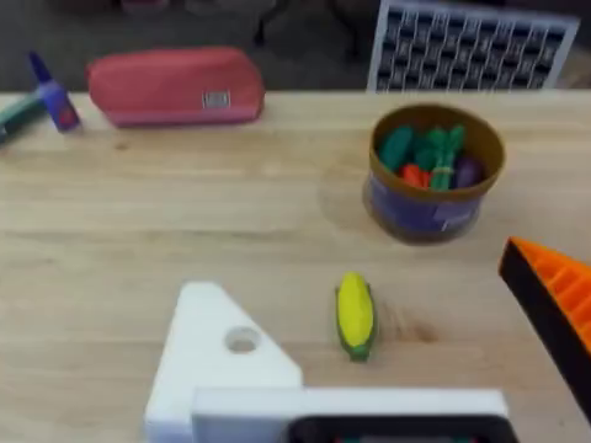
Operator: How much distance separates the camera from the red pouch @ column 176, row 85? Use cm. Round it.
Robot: 61 centimetres
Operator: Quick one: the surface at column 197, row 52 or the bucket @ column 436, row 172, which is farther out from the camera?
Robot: The surface at column 197, row 52
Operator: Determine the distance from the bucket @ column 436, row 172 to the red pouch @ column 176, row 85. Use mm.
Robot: 361 millimetres
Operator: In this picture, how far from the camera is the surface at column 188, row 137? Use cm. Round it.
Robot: 63 centimetres
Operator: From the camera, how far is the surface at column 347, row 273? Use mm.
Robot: 460 millimetres
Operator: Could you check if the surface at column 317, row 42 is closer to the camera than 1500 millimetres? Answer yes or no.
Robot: No
